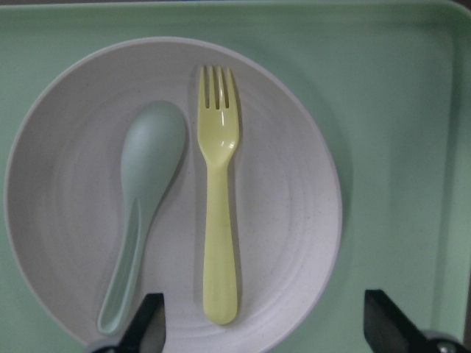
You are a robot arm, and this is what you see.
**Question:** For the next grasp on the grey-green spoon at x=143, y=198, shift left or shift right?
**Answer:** left

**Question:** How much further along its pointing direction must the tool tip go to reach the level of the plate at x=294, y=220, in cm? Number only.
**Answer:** 6.1

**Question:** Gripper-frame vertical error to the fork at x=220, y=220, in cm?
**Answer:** up by 2.5

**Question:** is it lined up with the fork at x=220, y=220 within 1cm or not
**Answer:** no

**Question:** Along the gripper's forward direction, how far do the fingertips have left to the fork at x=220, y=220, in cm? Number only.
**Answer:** 5.5

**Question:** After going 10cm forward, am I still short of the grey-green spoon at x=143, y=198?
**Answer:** no

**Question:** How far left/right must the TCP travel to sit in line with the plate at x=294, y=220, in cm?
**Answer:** right by 2.4

